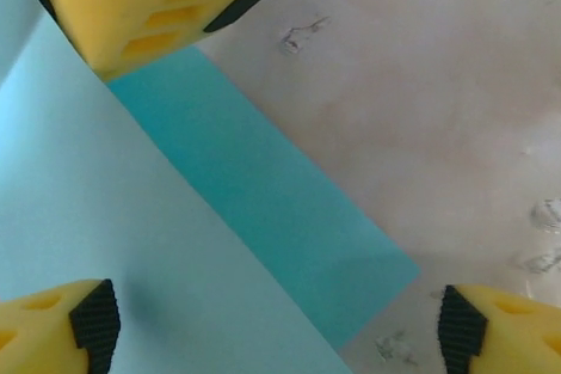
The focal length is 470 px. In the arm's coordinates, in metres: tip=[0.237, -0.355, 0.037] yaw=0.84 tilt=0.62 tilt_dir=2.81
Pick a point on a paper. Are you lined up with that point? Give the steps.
Paper: at (332, 258)
Going straight down, the gripper lands at: (304, 282)
Error right in the picture: about 0.007 m
Error up in the picture: about 0.006 m
Picture right, in the arm's axes = (cos(yaw), sin(yaw)) = (cos(0.84), sin(0.84)) = (0.667, 0.745)
Picture up, in the arm's axes = (-sin(yaw), cos(yaw)) = (-0.745, 0.667)
Move = error right * picture right + error up * picture up = 0.007 * (0.667, 0.745) + 0.006 * (-0.745, 0.667) = (0.000, 0.009) m
New position = tip + move = (0.237, -0.355) + (0.000, 0.009) = (0.237, -0.346) m
Distance to move = sqrt(0.000^2 + 0.009^2) = 0.009 m
Lined up (within 0.02 m)? 0.009 < 0.02, so yes
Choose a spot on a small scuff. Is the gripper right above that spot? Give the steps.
Small scuff: at (393, 345)
Going straight down, the gripper lands at: (304, 282)
Error right in the picture: about 0.021 m
Error up in the picture: about -0.013 m
Picture right, in the arm's axes = (cos(yaw), sin(yaw)) = (cos(0.84), sin(0.84)) = (0.667, 0.745)
Picture up, in the arm's axes = (-sin(yaw), cos(yaw)) = (-0.745, 0.667)
Move = error right * picture right + error up * picture up = 0.021 * (0.667, 0.745) + (-0.013) * (-0.745, 0.667) = (0.024, 0.007) m
New position = tip + move = (0.237, -0.355) + (0.024, 0.007) = (0.261, -0.348) m
Distance to move = sqrt(0.024^2 + 0.007^2) = 0.025 m
Lined up (within 0.02 m)? 0.025 >= 0.02, so no
